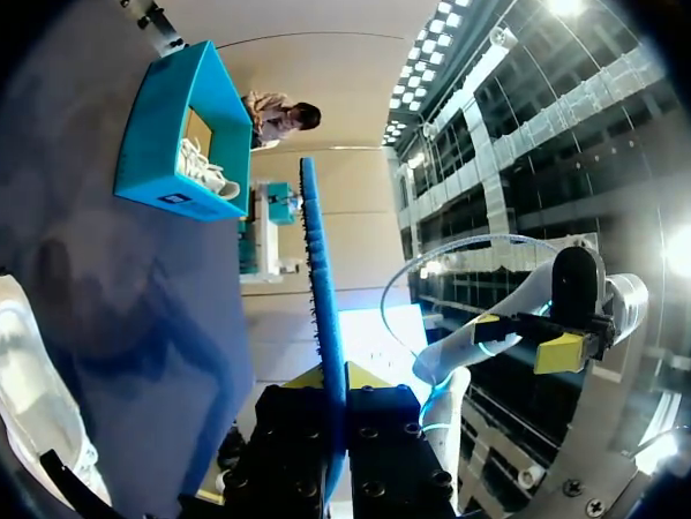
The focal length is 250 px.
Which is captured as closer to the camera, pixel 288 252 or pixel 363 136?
pixel 288 252

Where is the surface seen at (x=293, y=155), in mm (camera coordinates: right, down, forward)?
(-583, -1193, 2558)

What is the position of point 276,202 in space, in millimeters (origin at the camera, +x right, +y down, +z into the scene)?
(-518, -433, 1754)

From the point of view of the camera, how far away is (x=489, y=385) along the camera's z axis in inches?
178.12

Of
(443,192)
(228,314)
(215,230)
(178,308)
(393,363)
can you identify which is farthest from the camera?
(443,192)

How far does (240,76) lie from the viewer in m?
1.57

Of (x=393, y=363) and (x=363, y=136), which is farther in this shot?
(x=363, y=136)

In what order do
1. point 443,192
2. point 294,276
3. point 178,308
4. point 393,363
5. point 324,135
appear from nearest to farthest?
1. point 178,308
2. point 393,363
3. point 294,276
4. point 324,135
5. point 443,192

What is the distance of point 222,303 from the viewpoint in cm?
71.6

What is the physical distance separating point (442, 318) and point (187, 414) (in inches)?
271.68

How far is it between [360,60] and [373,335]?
227.6 cm

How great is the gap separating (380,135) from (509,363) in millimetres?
5245

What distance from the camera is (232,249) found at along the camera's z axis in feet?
2.77

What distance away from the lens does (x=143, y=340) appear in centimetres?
31.0

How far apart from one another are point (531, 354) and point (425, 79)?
21.617ft

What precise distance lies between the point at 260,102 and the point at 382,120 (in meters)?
1.46

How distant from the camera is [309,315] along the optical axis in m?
2.16

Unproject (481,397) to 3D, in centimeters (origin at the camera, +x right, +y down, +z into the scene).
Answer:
(337.9, 333.8, 460.8)

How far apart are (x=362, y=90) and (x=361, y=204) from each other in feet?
3.94

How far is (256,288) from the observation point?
2.17 metres

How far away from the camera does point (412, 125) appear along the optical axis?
6287mm

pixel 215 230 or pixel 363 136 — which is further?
pixel 363 136

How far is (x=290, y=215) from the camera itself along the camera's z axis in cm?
183.8
